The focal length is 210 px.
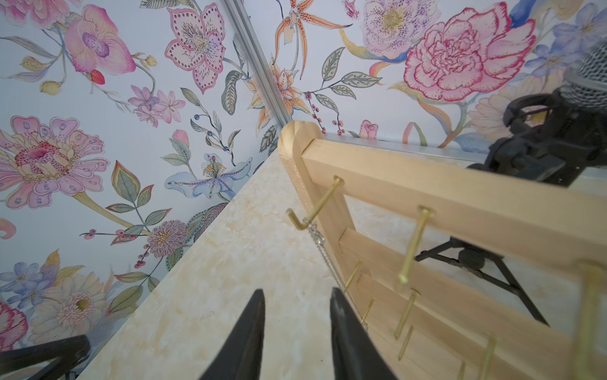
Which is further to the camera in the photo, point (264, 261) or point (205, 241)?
point (205, 241)

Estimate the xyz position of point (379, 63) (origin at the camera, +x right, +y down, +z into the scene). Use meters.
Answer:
(0.157, -0.208, 0.400)

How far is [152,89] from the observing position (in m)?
0.433

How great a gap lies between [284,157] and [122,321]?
0.617 m

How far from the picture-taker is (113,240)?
0.438 m

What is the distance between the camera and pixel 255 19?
509 mm

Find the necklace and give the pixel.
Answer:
(316, 237)

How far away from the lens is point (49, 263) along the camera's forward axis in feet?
1.239

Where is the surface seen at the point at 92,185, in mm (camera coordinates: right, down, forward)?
(-382, 7, 397)

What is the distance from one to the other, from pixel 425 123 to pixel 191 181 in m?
0.543

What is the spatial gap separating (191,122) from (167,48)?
142 mm

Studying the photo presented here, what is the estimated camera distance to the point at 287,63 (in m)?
0.537

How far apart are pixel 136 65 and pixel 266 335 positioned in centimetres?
50.6

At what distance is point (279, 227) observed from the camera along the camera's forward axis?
0.446m

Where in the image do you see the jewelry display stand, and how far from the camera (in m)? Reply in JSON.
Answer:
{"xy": [394, 178], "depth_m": 0.084}

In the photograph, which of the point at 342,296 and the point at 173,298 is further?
the point at 173,298

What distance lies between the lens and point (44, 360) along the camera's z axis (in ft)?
0.472

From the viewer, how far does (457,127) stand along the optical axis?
1.286 feet
